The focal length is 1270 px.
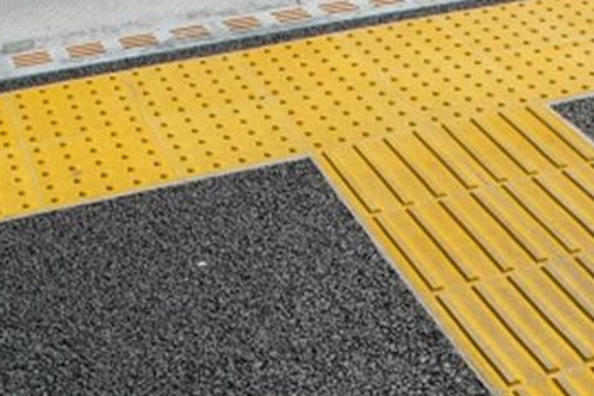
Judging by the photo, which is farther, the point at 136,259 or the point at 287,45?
the point at 287,45

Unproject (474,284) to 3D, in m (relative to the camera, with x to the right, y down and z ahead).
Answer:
(0.59, 0.29, 4.18)

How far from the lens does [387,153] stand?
4.99m

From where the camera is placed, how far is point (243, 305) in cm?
420

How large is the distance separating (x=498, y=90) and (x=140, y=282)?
1.91 m

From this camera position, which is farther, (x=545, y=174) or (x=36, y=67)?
(x=36, y=67)

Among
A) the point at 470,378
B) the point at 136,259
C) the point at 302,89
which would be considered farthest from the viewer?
the point at 302,89

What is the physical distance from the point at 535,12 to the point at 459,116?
1202 millimetres

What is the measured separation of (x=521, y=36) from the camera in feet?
19.5

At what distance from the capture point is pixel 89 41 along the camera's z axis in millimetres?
6148

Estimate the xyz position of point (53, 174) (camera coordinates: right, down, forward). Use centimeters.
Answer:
(-94, -9, 501)

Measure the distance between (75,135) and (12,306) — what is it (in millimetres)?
1196

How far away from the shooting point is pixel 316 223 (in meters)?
4.60

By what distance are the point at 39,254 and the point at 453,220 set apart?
57.7 inches

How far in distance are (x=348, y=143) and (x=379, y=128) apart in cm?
17

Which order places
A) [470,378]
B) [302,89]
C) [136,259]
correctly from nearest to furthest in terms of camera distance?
[470,378]
[136,259]
[302,89]

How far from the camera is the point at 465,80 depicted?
553 centimetres

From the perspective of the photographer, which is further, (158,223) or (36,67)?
(36,67)

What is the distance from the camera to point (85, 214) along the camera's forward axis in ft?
15.5

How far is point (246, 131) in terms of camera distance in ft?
17.2

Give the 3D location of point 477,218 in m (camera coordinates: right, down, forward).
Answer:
(0.65, 0.07, 4.54)

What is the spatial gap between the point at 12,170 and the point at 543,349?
2.29 meters

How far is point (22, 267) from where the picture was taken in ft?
14.6
